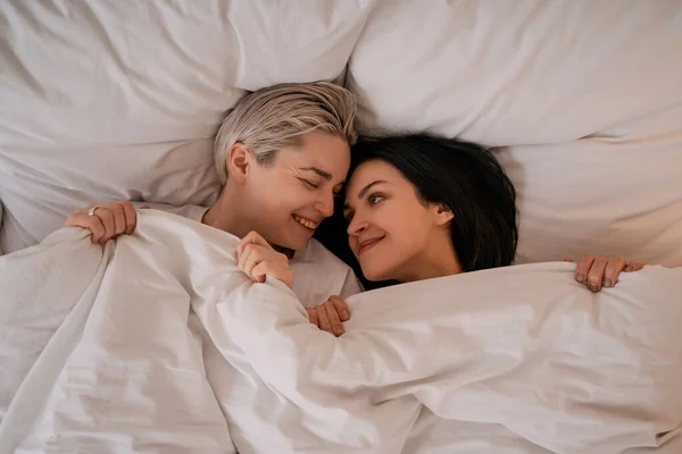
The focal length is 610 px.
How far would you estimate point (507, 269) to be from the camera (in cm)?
113

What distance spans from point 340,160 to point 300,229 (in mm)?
171

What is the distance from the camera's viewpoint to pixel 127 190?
1284mm

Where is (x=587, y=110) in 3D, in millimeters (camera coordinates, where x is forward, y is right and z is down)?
(1217, 493, -233)

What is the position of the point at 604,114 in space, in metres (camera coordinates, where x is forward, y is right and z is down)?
(1.22, 0.53, -0.23)

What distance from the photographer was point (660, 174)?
124 cm

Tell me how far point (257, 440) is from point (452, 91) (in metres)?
0.75

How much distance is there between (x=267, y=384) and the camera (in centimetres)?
97

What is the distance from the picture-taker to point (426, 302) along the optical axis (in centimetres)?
109

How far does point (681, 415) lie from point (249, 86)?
38.3 inches

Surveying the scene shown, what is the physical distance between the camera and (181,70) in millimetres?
1160

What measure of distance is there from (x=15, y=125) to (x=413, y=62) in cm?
77

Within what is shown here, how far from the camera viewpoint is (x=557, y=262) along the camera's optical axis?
3.69ft

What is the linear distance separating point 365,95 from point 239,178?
0.32 m

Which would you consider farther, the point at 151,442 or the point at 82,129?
the point at 82,129

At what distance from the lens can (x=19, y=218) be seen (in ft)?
4.09

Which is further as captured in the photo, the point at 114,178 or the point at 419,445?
the point at 114,178

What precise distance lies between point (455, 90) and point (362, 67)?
0.63ft

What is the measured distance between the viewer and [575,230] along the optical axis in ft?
4.25

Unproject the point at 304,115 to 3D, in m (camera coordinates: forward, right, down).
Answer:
(1.26, -0.08, -0.23)

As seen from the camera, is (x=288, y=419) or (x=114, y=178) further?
(x=114, y=178)
